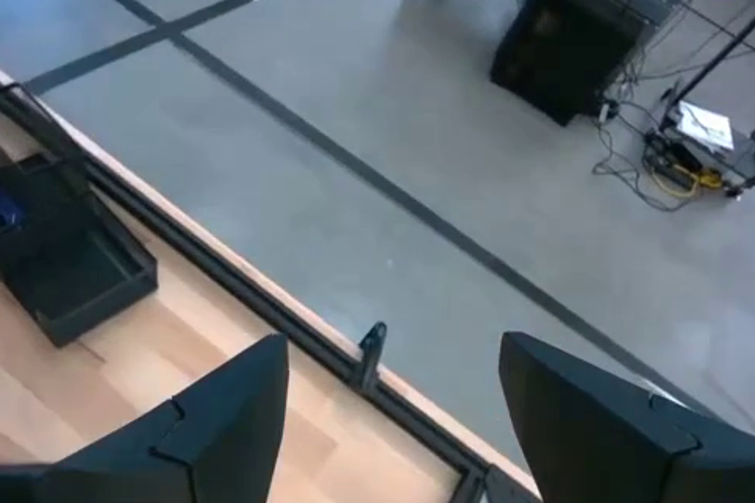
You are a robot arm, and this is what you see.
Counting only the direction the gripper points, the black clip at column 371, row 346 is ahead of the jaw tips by 14 in.
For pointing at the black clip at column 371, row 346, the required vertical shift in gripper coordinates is down.
